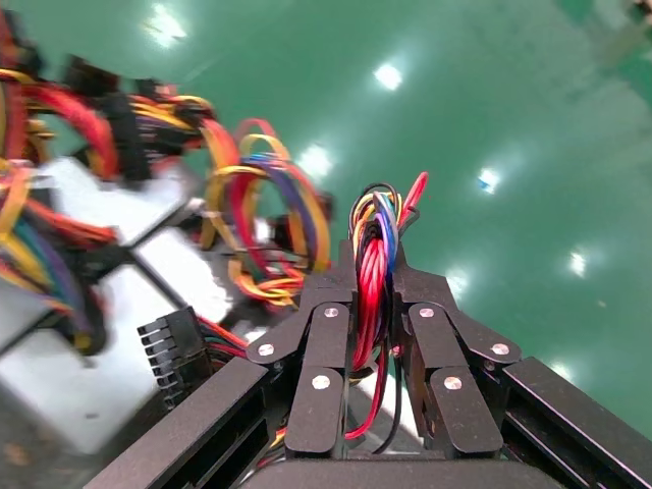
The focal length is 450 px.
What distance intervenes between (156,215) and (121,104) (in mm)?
65

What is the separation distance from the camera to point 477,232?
5.966 ft

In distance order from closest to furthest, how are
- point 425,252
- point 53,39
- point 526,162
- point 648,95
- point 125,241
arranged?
1. point 125,241
2. point 53,39
3. point 425,252
4. point 526,162
5. point 648,95

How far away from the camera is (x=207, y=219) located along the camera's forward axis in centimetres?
26.5

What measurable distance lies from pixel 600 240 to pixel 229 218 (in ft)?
7.980

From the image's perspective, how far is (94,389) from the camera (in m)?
0.216

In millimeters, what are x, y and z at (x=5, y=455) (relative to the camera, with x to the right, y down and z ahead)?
(-215, 142, 303)

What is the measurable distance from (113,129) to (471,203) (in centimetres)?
177.6

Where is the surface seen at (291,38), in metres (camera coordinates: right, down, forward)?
(-0.137, -0.839, 1.815)

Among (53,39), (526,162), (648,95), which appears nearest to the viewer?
(53,39)

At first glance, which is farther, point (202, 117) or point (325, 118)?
point (325, 118)

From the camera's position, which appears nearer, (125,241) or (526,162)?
(125,241)

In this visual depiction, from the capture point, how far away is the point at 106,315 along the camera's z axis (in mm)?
228

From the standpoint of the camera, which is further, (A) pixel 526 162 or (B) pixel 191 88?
(A) pixel 526 162

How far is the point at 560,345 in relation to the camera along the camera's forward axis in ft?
5.844

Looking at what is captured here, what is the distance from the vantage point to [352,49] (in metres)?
1.956

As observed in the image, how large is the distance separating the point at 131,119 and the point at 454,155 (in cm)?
185.0

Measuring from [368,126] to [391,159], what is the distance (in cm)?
16.5

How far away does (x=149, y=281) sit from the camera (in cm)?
24.6

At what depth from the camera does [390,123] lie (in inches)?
74.22

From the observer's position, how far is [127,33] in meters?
1.478

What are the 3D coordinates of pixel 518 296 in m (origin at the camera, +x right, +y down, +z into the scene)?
(0.782, 0.214, 1.775)

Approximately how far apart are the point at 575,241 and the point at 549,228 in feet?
0.557
